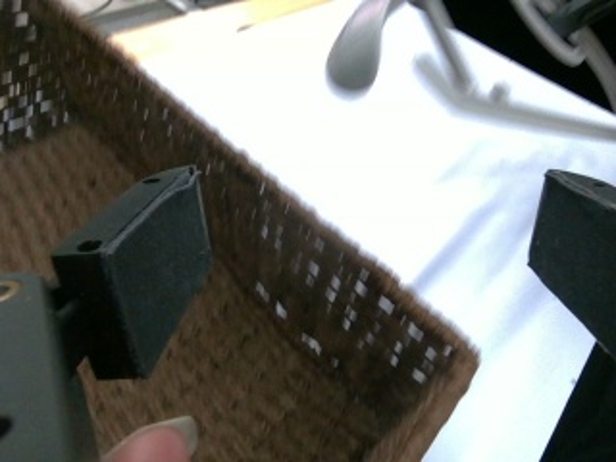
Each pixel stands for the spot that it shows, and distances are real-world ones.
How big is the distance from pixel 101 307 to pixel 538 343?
1.038 ft

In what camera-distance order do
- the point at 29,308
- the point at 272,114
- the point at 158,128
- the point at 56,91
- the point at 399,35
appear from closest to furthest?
the point at 29,308
the point at 158,128
the point at 56,91
the point at 272,114
the point at 399,35

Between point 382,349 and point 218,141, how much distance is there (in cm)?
13.5

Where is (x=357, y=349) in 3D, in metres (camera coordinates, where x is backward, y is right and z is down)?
(-0.226, 0.027, 0.065)

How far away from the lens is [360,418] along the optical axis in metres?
0.251

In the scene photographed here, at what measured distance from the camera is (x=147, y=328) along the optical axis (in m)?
0.079

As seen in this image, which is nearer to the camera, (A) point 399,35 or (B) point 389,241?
(B) point 389,241

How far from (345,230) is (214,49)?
11.71 inches

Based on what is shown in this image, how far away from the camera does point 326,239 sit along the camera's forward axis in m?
0.193

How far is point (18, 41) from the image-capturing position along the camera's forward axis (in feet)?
1.064

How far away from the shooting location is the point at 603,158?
1.519 ft

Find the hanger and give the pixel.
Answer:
(476, 66)

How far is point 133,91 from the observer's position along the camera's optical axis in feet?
0.859

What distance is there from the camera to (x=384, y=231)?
350 millimetres

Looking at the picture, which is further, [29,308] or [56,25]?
[56,25]

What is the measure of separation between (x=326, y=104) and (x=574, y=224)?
0.401m

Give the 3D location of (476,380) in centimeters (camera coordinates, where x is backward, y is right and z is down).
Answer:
(-27.5, 11.5, 10.2)

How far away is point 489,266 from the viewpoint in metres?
0.341
